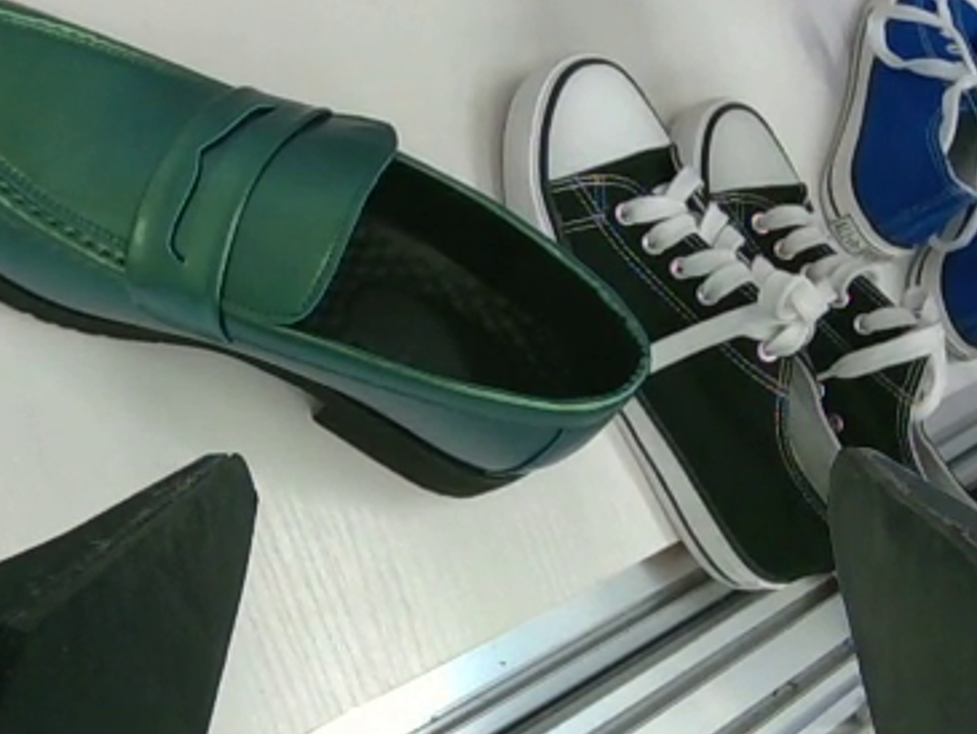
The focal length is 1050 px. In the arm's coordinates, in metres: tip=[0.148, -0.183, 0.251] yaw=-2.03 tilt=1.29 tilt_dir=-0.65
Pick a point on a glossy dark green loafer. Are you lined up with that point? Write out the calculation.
Glossy dark green loafer: pixel (127, 196)
Going straight down, the gripper lands at: (143, 623)
Gap right in the picture ≈ -0.036 m
Gap up in the picture ≈ 0.115 m
Picture right, in the arm's axes = (cos(yaw), sin(yaw)) = (cos(-2.03), sin(-2.03)) = (-0.443, -0.896)
Picture up, in the arm's axes = (-sin(yaw), cos(yaw)) = (0.896, -0.443)
Move = gap right * picture right + gap up * picture up = -0.036 * (-0.443, -0.896) + 0.115 * (0.896, -0.443) = (0.119, -0.019) m
Goal = tip + move = (0.148, -0.183) + (0.119, -0.019) = (0.267, -0.202) m
Distance to move = sqrt(0.119^2 + (-0.019)^2) = 0.121 m
Lined up (within 0.02 m)? 0.121 >= 0.02, so no
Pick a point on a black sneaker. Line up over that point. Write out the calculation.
Black sneaker: pixel (598, 180)
Going straight down, the gripper lands at: (143, 623)
Gap right in the picture ≈ 0.153 m
Gap up in the picture ≈ 0.187 m
Picture right, in the arm's axes = (cos(yaw), sin(yaw)) = (cos(-2.03), sin(-2.03)) = (-0.443, -0.896)
Picture up, in the arm's axes = (-sin(yaw), cos(yaw)) = (0.896, -0.443)
Move = gap right * picture right + gap up * picture up = 0.153 * (-0.443, -0.896) + 0.187 * (0.896, -0.443) = (0.100, -0.220) m
Goal = tip + move = (0.148, -0.183) + (0.100, -0.220) = (0.248, -0.403) m
Distance to move = sqrt(0.100^2 + (-0.220)^2) = 0.242 m
Lined up already (within 0.02 m)? 0.242 >= 0.02, so no
